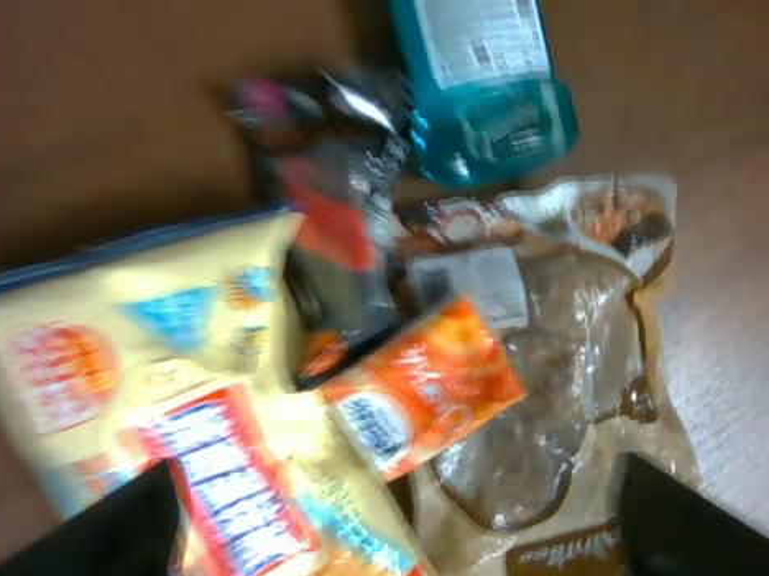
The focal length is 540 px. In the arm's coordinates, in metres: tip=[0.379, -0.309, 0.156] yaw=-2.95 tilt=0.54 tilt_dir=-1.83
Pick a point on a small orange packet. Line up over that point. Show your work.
Small orange packet: pixel (421, 393)
Going straight down, the gripper lands at: (317, 382)
Error right in the picture ≈ 0.042 m
Error up in the picture ≈ -0.003 m
Picture right, in the arm's axes = (cos(yaw), sin(yaw)) = (cos(-2.95), sin(-2.95)) = (-0.982, -0.190)
Picture up, in the arm's axes = (-sin(yaw), cos(yaw)) = (0.190, -0.982)
Move = error right * picture right + error up * picture up = 0.042 * (-0.982, -0.190) + (-0.003) * (0.190, -0.982) = (-0.042, -0.005) m
Target = tip + move = (0.379, -0.309) + (-0.042, -0.005) = (0.337, -0.314) m
Distance to move = sqrt((-0.042)^2 + (-0.005)^2) = 0.042 m
Lined up to begin with (within 0.02 m)? 0.042 >= 0.02, so no
